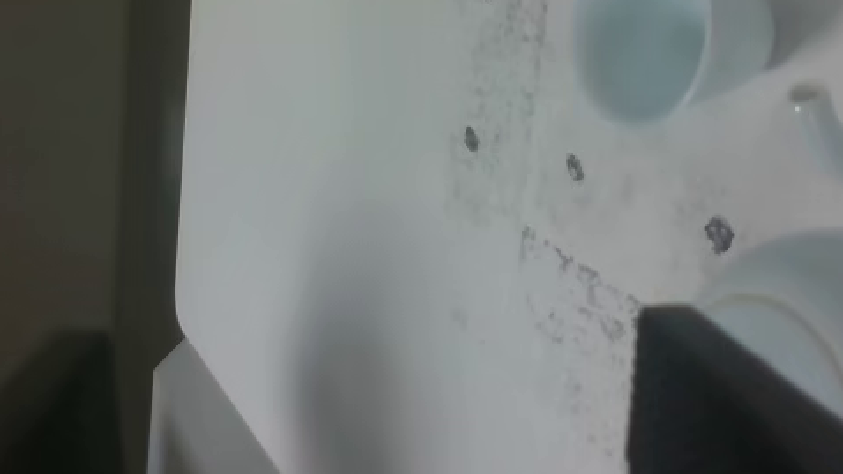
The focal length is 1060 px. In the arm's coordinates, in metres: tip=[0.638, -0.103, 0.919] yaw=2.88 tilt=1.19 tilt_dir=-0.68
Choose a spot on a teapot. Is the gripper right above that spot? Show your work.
Teapot: at (806, 319)
Where the gripper would land: right of the image
Offset right in the image ≈ -0.040 m
Offset up in the image ≈ -0.013 m
Image right, in the arm's axes = (cos(yaw), sin(yaw)) = (cos(2.88), sin(2.88)) = (-0.966, 0.259)
Image up, in the arm's axes = (-sin(yaw), cos(yaw)) = (-0.259, -0.966)
Move = offset right × image right + offset up × image up = -0.040 × (-0.966, 0.259) + (-0.013) × (-0.259, -0.966) = (0.042, 0.002) m
Target = tip + move = (0.638, -0.103) + (0.042, 0.002) = (0.680, -0.101) m
Distance to move = √(0.042² + 0.002²) = 0.042 m
Lined up (within 0.02 m)? 0.042 ≥ 0.02, so no
